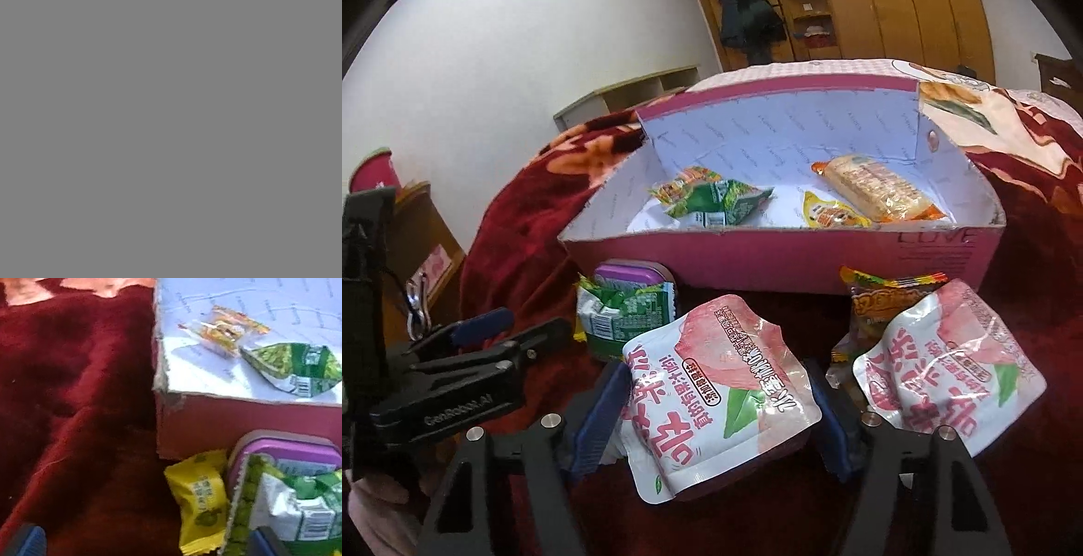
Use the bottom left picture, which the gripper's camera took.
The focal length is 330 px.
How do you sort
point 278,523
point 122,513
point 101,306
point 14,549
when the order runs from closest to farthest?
point 14,549 → point 278,523 → point 122,513 → point 101,306

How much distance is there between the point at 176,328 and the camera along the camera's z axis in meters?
0.258

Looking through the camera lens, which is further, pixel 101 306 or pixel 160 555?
pixel 101 306

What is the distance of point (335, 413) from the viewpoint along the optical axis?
13.8cm

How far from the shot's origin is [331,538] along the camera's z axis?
0.403 feet

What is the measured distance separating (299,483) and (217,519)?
41mm

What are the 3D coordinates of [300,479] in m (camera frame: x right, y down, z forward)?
(0.059, 0.027, 0.136)

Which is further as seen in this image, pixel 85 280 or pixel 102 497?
pixel 85 280

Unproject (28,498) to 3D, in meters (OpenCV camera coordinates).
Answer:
(-0.064, 0.037, 0.134)

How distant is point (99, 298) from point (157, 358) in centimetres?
15.8

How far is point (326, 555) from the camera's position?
12.3cm

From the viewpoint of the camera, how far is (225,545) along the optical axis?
0.136 meters

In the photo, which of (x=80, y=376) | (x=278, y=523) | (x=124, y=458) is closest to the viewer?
(x=278, y=523)

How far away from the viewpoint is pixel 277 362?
0.193 metres

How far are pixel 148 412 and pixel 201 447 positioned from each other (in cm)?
4.8

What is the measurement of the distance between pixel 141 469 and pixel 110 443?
2.2 centimetres

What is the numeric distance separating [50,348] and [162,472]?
120 mm

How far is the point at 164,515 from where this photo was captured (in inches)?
5.85

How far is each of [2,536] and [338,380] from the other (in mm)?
211

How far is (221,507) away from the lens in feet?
0.465

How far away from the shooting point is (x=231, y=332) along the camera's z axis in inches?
8.53

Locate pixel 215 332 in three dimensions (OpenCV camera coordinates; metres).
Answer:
(0.031, -0.057, 0.217)

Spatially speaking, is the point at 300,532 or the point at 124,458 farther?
the point at 124,458
